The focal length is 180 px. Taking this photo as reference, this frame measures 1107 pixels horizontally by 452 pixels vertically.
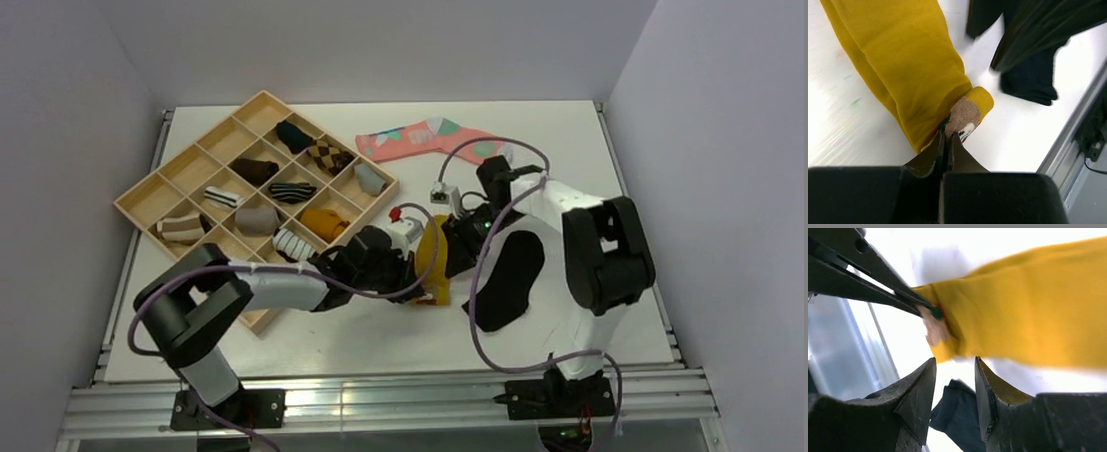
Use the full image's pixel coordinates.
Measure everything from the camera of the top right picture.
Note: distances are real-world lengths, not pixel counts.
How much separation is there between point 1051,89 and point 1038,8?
0.538 ft

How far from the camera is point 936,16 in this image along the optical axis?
0.519 ft

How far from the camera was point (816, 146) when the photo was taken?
0.13 metres

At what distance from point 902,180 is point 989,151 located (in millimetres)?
179

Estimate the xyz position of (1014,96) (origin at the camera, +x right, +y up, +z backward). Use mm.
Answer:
(67, 20, -212)

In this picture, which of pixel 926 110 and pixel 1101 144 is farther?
pixel 1101 144

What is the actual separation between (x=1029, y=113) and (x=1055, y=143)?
7.2cm

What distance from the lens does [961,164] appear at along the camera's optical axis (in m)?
0.08

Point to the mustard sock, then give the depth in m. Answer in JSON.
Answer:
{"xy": [910, 61], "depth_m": 0.149}

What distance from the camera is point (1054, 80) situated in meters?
0.26

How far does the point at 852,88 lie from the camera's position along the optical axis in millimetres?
141

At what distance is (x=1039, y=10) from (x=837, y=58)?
138 millimetres

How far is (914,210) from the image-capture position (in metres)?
0.05

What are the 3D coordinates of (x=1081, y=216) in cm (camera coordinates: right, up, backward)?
(20.7, -17.1, -30.0)

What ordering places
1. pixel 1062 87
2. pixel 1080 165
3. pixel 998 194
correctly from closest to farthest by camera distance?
1. pixel 998 194
2. pixel 1062 87
3. pixel 1080 165

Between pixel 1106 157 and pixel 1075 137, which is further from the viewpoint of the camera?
pixel 1106 157

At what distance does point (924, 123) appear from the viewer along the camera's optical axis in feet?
0.50

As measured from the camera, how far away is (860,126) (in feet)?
0.47
